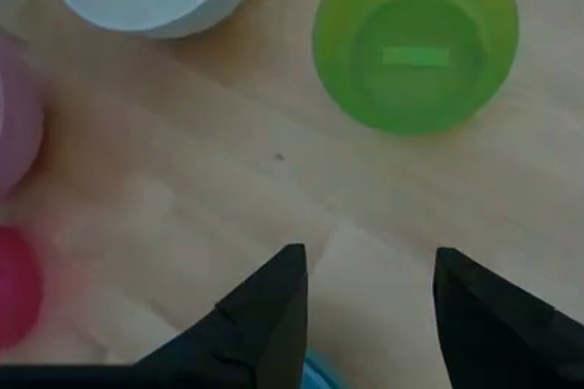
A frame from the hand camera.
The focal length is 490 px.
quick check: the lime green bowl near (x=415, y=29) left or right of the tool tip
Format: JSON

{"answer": "right"}

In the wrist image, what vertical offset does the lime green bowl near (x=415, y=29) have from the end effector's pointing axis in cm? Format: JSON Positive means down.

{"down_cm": -3.7}

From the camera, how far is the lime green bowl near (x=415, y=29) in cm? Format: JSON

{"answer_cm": 33.1}

